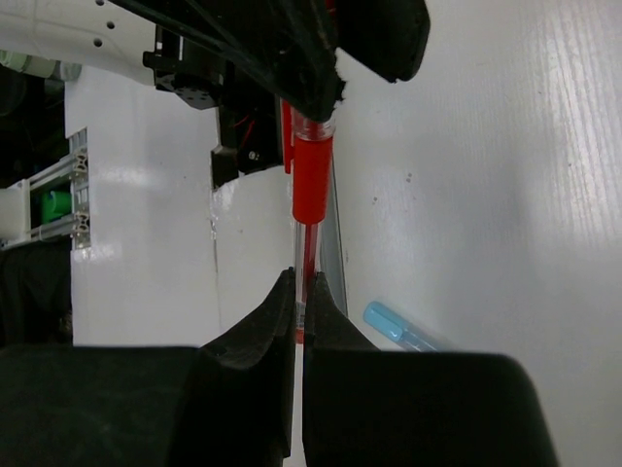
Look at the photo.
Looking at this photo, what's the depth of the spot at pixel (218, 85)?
38.0 cm
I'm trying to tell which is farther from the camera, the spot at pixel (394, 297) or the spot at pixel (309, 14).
the spot at pixel (394, 297)
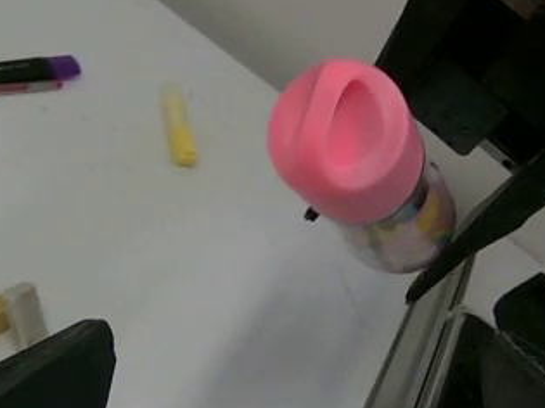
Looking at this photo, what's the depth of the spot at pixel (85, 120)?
67.7 cm
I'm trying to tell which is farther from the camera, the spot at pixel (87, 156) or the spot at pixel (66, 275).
the spot at pixel (87, 156)
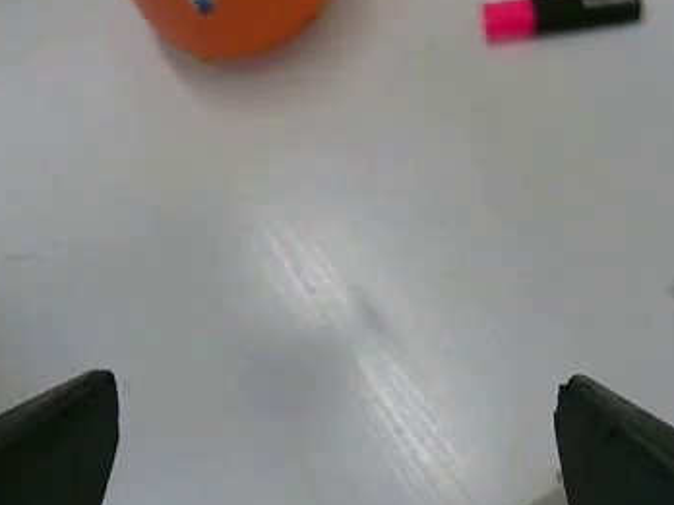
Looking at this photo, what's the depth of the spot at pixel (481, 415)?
43.2 cm
